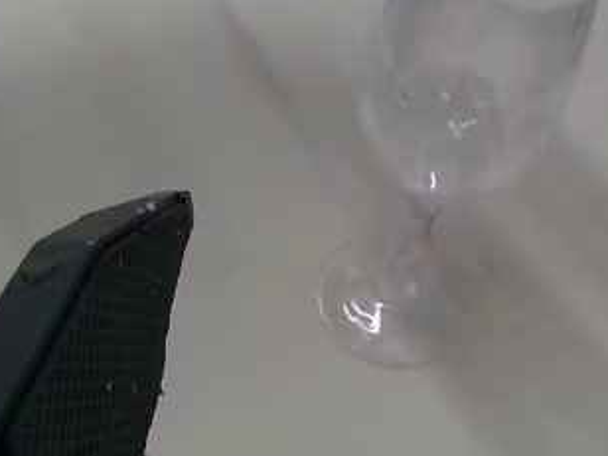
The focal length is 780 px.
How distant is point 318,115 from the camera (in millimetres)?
414

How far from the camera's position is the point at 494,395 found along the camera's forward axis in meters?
0.322

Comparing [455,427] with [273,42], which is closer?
[455,427]

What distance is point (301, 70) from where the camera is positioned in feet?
1.431

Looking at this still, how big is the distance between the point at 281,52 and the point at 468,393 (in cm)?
22.2

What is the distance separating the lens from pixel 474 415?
31.6cm

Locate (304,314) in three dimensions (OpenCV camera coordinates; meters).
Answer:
(0.001, 0.036, 0.337)

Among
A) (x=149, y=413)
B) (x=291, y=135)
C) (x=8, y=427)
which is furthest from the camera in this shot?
(x=291, y=135)

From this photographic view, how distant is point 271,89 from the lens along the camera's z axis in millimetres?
423

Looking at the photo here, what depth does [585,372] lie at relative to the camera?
333mm

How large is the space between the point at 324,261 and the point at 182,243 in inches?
9.94

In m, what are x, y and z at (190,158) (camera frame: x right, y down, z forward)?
(-0.055, -0.034, 0.384)

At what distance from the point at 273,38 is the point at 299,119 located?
0.223 ft

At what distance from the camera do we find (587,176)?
408 mm

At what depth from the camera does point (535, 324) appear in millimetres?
346

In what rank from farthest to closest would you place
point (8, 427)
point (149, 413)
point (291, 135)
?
point (291, 135) > point (149, 413) > point (8, 427)

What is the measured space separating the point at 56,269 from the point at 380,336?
0.267 m

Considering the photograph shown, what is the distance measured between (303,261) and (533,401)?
0.114m

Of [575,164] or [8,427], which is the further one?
[575,164]

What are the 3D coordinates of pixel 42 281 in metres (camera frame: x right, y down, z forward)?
(-0.024, 0.005, 0.075)

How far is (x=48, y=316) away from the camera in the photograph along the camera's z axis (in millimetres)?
71

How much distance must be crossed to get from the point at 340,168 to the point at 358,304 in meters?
0.079

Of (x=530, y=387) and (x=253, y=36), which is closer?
(x=530, y=387)
